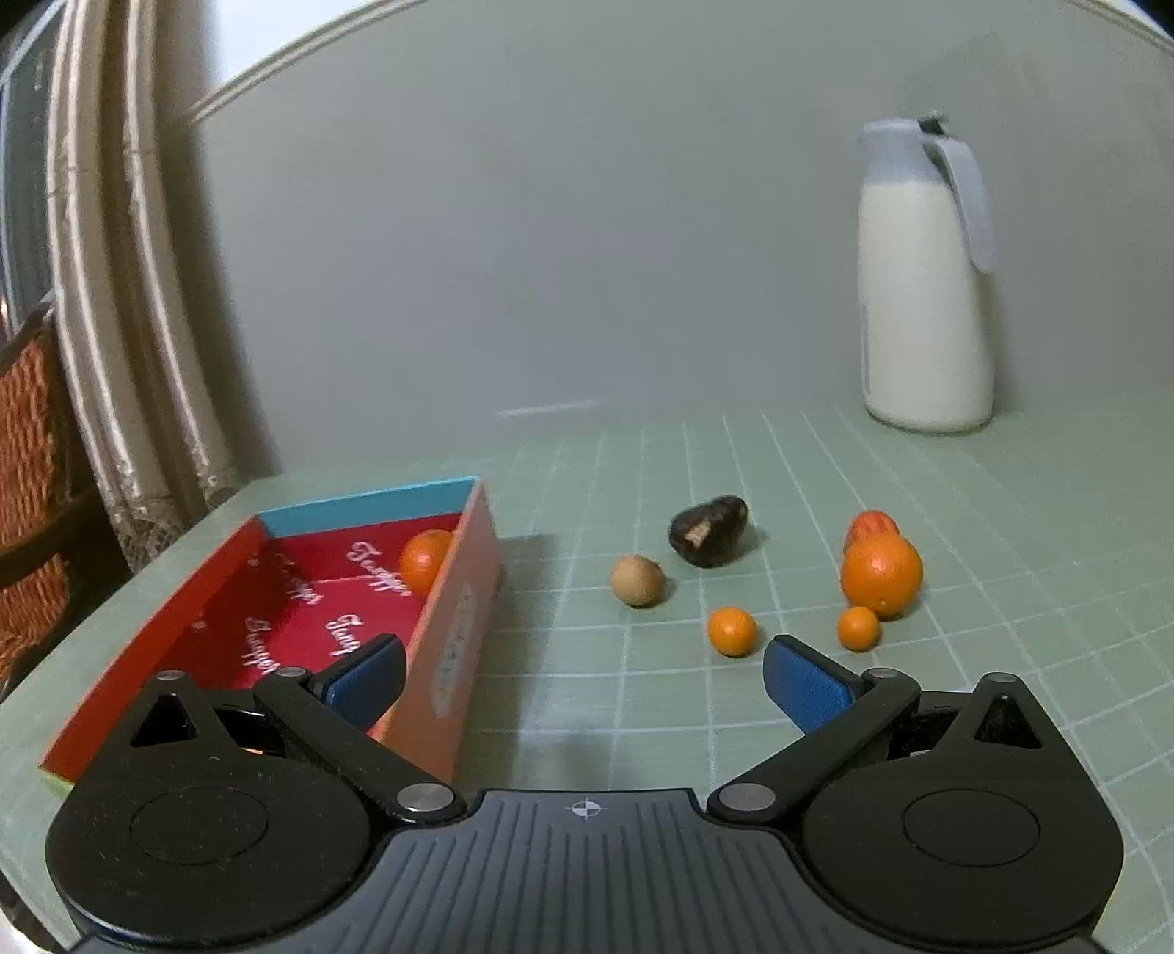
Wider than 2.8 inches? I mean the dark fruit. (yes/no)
No
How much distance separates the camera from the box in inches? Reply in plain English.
Estimated at 13.5 inches.
